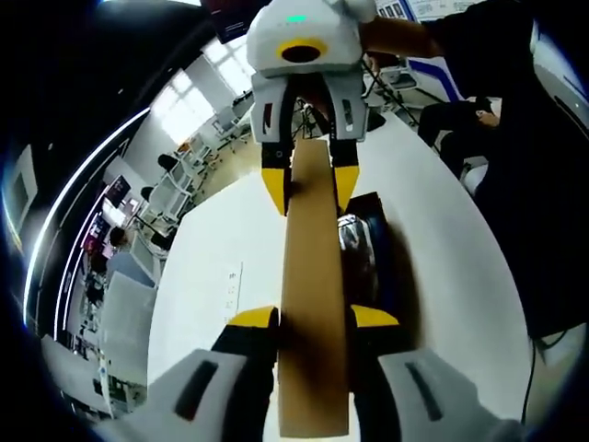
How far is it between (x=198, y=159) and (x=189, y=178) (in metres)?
0.77

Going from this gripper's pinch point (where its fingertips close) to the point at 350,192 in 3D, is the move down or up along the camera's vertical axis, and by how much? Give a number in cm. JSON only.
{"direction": "up", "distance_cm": 7.7}

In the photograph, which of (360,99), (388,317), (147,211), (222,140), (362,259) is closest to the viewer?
(388,317)

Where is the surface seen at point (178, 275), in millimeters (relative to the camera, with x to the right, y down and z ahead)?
(-519, 209, 631)

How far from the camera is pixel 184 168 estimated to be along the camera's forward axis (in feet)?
9.54

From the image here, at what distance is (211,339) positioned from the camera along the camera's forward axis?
38.5cm

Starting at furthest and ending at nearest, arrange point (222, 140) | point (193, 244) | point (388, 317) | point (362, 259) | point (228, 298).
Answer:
point (222, 140), point (193, 244), point (228, 298), point (362, 259), point (388, 317)

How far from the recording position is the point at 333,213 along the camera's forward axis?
156 mm

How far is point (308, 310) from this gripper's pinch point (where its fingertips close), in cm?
1.5

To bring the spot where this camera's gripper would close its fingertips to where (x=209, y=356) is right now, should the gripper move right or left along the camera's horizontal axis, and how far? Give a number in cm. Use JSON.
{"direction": "left", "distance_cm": 3.7}

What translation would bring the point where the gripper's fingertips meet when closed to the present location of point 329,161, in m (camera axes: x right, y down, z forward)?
(0.027, -0.118, 0.081)

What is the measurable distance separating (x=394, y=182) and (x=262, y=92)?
0.37 meters

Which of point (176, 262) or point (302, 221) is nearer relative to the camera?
point (302, 221)

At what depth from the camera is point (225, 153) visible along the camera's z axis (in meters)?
4.11

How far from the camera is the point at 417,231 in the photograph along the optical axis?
0.32 m

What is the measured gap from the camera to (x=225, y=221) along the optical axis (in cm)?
66.4

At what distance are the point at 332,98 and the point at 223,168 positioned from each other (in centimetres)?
391.6

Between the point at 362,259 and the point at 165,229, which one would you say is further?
the point at 165,229

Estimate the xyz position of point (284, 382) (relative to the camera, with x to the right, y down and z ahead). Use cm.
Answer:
(-1.3, 9.0, 8.2)

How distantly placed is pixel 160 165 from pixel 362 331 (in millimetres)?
3656

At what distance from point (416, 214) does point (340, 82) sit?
30.5cm

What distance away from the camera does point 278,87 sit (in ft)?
0.42

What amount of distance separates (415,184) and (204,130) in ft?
16.59

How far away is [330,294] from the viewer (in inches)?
4.54

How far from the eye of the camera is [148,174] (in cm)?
418.7

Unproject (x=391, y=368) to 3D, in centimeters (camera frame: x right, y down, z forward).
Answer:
(3.1, 5.3, 5.1)

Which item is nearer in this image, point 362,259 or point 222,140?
point 362,259
